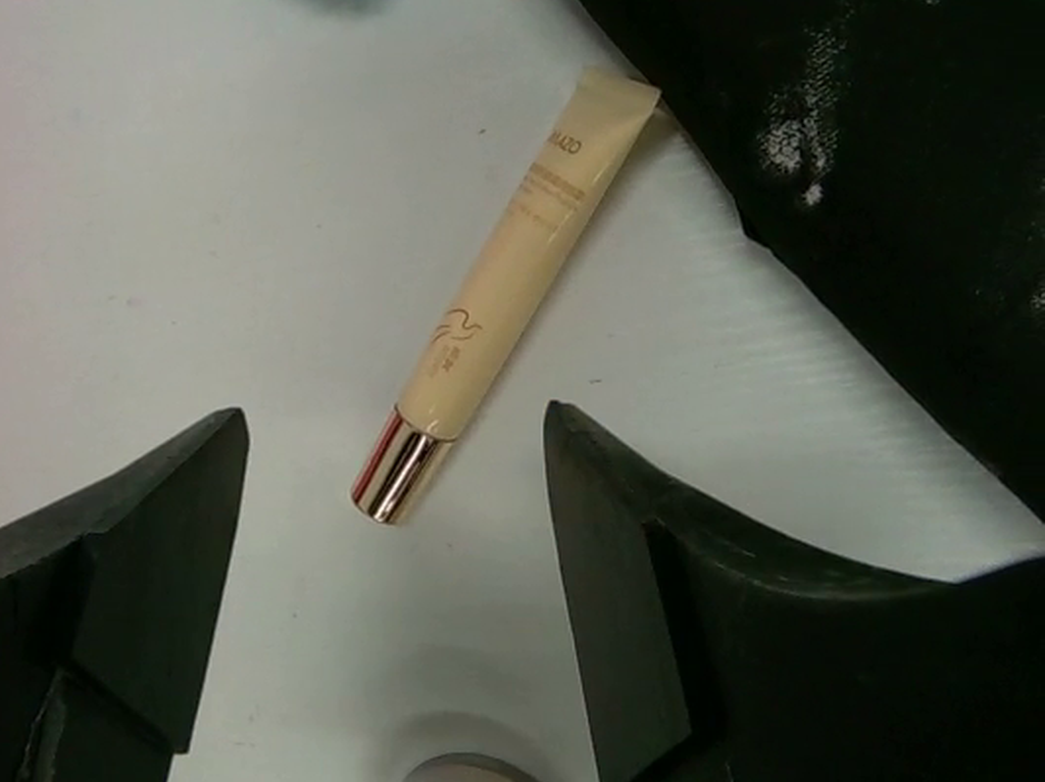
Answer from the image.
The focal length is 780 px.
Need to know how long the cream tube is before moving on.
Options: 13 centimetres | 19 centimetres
13 centimetres

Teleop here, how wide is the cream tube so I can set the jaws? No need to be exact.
2 centimetres.

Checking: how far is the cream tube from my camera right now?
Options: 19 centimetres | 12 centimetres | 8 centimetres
19 centimetres

